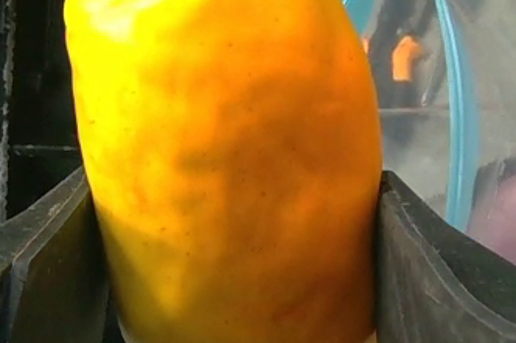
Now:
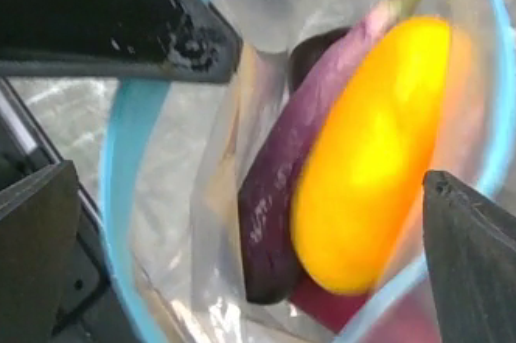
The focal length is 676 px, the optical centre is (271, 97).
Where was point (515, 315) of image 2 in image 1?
on the gripper
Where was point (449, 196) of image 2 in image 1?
on the gripper
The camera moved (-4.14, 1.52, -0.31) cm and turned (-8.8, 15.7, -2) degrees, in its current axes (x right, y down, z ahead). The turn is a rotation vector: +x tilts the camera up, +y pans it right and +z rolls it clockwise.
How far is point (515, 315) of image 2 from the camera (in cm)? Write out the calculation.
Same point in image 1: it moves with the camera, so can't triangulate
Depth ≈ 9.1 cm
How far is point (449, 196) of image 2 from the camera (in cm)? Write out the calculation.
Same point in image 1: it moves with the camera, so can't triangulate
Depth ≈ 12.7 cm
